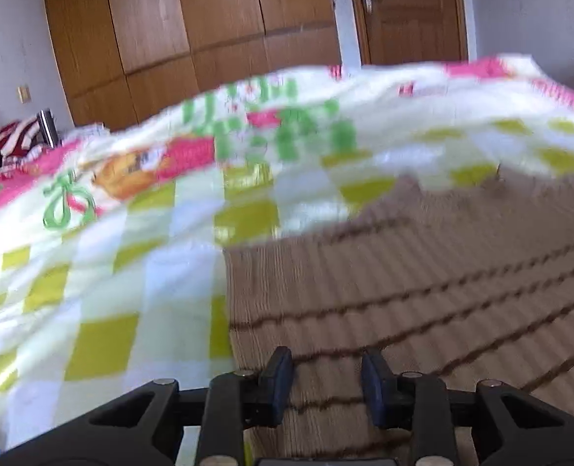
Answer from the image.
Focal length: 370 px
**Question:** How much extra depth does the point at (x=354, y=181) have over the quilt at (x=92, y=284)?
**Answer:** 0.052 m.

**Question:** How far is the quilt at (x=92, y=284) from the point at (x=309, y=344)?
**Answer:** 0.220 m.

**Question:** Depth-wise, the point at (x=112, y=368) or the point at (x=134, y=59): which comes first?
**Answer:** The point at (x=112, y=368).

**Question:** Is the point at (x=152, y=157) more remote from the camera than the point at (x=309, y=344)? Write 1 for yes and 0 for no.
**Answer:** 1

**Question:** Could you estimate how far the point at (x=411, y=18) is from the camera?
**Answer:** 2.323 m.

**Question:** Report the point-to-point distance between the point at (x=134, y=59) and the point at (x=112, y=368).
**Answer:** 2.099 m.

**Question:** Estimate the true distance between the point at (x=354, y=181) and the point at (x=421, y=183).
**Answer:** 0.063 m.

